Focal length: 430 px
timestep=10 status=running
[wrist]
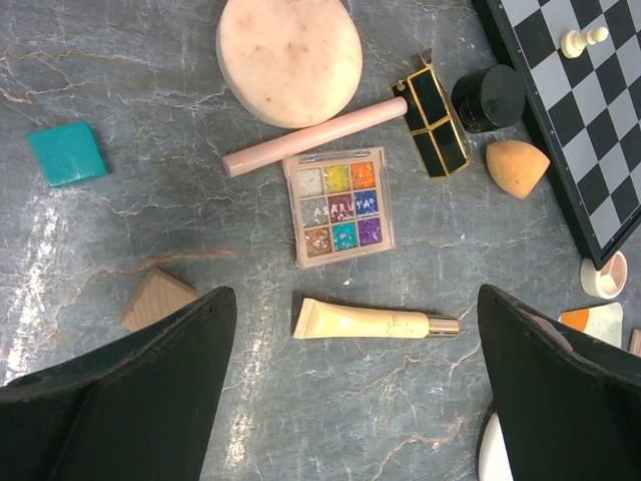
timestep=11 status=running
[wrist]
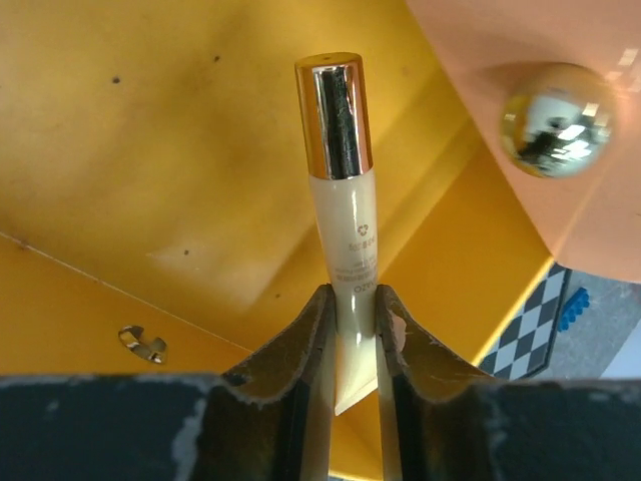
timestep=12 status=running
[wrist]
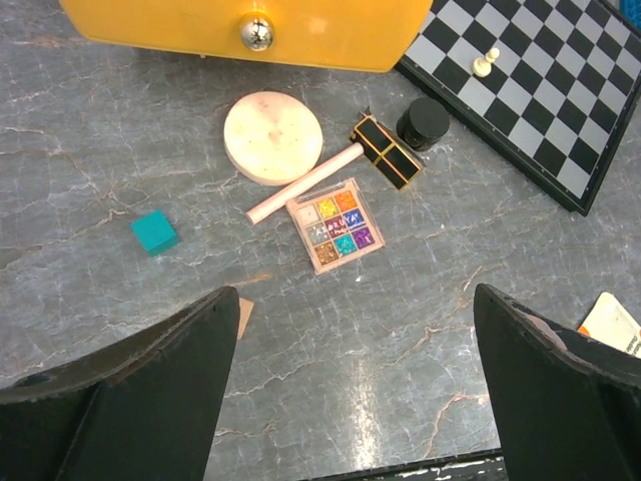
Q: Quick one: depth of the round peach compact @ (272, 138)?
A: The round peach compact @ (272, 138) sits about 0.397 meters away.
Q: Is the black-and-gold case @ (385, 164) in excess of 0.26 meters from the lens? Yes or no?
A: Yes.
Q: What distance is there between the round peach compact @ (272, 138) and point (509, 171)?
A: 0.261 meters or so.
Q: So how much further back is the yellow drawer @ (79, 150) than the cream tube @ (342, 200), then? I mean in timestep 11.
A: Roughly 0.033 meters.
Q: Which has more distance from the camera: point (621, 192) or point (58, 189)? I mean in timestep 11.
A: Farther: point (58, 189)
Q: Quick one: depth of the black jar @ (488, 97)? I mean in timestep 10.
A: It's about 0.294 meters away.
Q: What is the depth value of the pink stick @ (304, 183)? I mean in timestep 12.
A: 0.395 meters, roughly.
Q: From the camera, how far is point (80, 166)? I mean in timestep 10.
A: Somewhere near 0.212 meters.
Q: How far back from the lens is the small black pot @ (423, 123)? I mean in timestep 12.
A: The small black pot @ (423, 123) sits about 0.416 meters away.
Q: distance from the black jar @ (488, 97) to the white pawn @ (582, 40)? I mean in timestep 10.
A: They're about 0.111 meters apart.
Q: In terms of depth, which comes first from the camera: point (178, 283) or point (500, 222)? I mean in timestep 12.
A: Going with point (178, 283).
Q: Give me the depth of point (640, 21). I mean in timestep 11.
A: It's roughly 0.065 meters from the lens.
